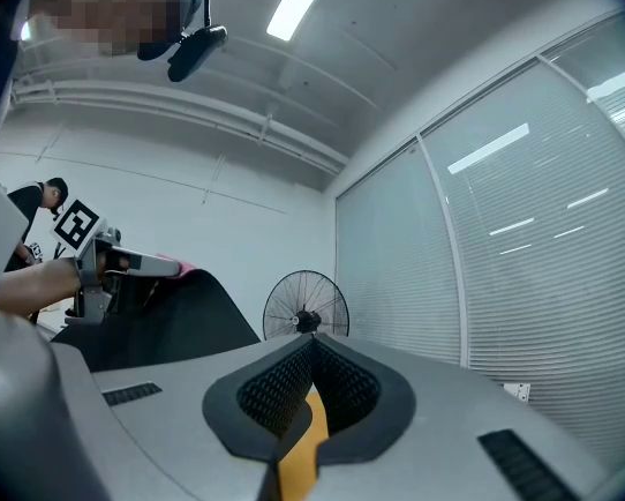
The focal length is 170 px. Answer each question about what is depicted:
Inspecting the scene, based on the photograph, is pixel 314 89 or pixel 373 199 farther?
pixel 314 89

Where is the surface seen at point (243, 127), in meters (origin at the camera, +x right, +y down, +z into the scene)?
(-0.656, -1.157, 1.397)

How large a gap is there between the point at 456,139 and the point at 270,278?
1736 mm

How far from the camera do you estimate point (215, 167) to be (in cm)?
156.5

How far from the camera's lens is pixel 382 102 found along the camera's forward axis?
139.2 centimetres

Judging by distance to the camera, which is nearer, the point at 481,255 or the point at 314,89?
the point at 481,255

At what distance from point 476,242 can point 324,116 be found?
217.4 cm

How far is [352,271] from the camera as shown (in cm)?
140.0

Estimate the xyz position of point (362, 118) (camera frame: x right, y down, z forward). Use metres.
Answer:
(0.552, -1.492, 1.645)

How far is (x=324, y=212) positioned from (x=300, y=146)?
2.528ft

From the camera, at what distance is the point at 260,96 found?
1.663 meters

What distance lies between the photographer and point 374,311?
3.682ft

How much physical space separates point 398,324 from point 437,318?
252mm

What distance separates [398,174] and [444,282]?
2.732 ft

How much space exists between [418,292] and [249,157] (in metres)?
2.043

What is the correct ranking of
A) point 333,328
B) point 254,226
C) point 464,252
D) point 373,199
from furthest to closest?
point 254,226 → point 373,199 → point 333,328 → point 464,252

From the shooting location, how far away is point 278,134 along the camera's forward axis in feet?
4.967

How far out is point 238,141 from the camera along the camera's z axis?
176.9 centimetres

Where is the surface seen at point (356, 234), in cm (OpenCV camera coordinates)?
(37.6, -13.2, 144.5)

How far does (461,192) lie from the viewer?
0.730m

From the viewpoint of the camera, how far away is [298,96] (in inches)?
67.65

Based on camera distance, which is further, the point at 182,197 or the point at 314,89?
the point at 314,89

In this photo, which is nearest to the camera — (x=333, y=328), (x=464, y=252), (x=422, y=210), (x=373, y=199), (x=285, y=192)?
(x=464, y=252)
